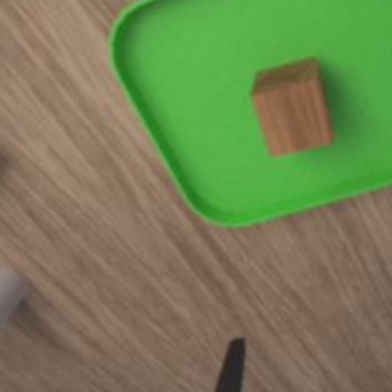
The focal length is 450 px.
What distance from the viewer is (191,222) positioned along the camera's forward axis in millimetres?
318

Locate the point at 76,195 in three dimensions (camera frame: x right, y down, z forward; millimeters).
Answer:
(-76, -1, 324)

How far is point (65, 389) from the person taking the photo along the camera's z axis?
17.55 inches

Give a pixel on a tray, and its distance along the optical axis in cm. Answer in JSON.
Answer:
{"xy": [293, 11], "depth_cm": 22.7}

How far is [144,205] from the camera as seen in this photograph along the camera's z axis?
0.318 metres

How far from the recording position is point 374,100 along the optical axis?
24.2 cm

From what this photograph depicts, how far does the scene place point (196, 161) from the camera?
288 mm

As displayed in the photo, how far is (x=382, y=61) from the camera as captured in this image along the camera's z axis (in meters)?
0.230

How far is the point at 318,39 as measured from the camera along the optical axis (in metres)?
0.232

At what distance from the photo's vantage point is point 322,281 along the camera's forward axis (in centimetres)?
32.5

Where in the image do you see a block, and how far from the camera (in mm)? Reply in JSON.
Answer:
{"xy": [291, 107], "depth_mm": 213}
